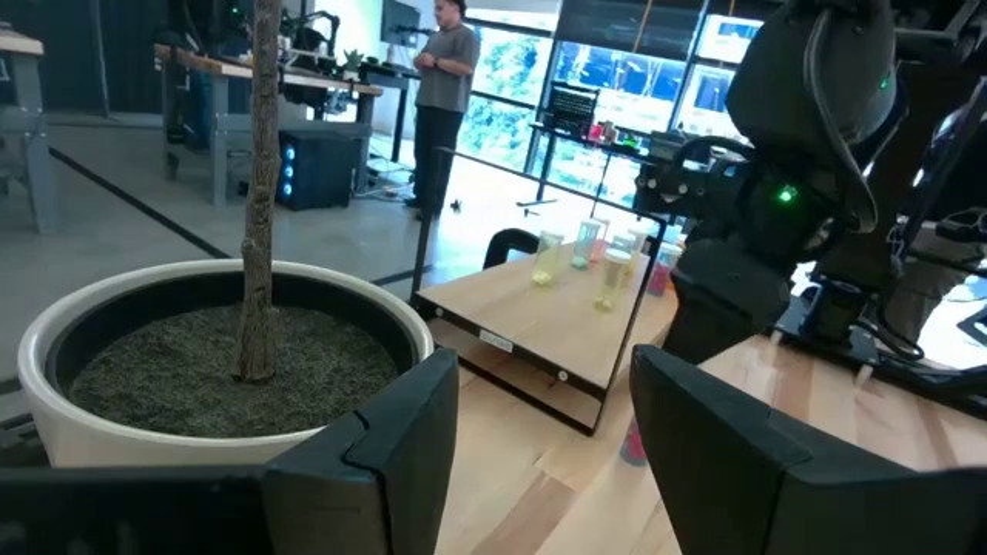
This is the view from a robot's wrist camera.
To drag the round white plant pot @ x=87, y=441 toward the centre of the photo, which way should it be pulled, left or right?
Right.
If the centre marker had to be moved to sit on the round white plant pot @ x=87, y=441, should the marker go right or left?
Left.
